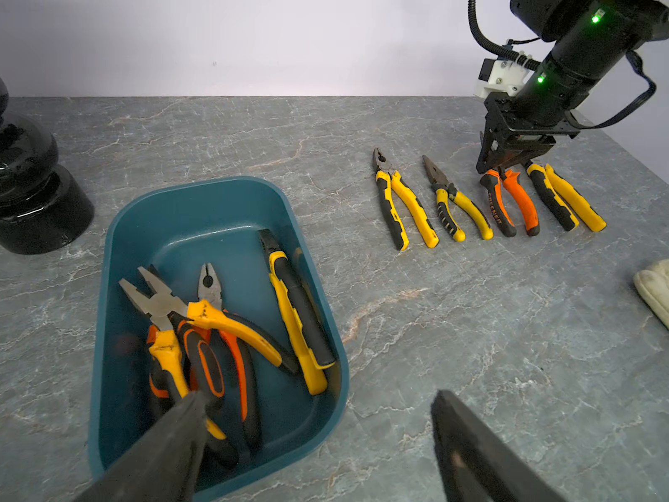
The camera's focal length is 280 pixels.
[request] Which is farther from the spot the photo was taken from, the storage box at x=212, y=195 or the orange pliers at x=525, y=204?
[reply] the orange pliers
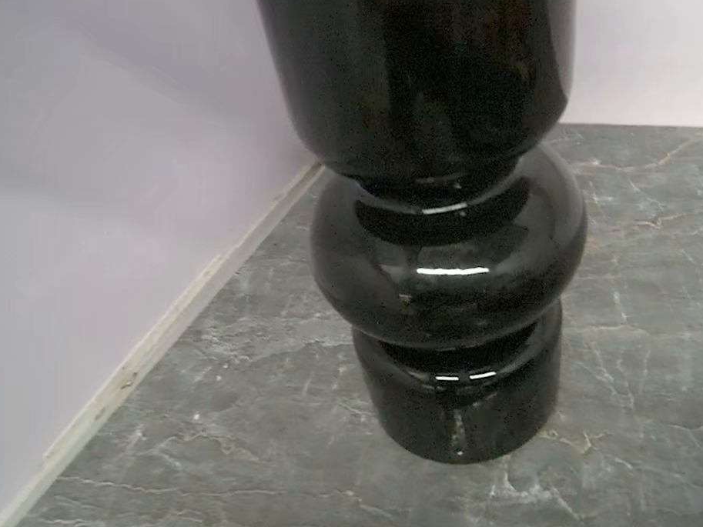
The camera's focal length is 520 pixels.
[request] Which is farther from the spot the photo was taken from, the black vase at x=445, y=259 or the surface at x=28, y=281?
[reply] the surface at x=28, y=281
